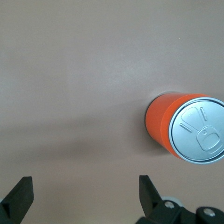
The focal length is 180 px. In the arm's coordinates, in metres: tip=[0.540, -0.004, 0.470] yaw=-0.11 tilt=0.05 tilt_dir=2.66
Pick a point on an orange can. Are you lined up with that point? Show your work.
Orange can: at (180, 126)
Spot straight below the gripper: (100, 116)
Error right in the image ~ 0.199 m
Error up in the image ~ -0.001 m
Image right, in the arm's axes = (cos(yaw), sin(yaw)) = (cos(-0.11), sin(-0.11)) = (0.994, -0.110)
Image up, in the arm's axes = (-sin(yaw), cos(yaw)) = (0.110, 0.994)
Move = error right * image right + error up * image up = 0.199 * (0.994, -0.110) + (-0.001) * (0.110, 0.994) = (0.198, -0.023) m
Goal = tip + move = (0.540, -0.004) + (0.198, -0.023) = (0.738, -0.027) m
Length of the move = sqrt(0.198**2 + (-0.023)**2) = 0.199 m
Lined up (within 0.02 m)? 0.199 >= 0.02, so no
